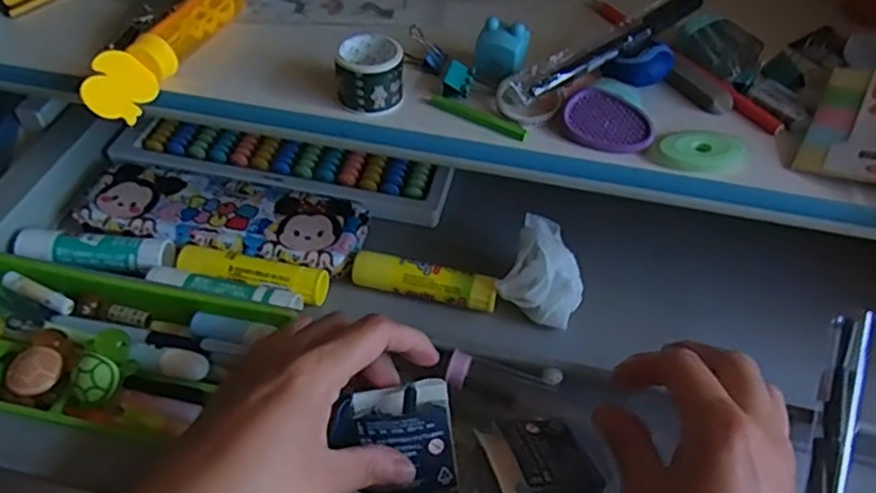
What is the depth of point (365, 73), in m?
0.358
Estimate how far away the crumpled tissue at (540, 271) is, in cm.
41.7
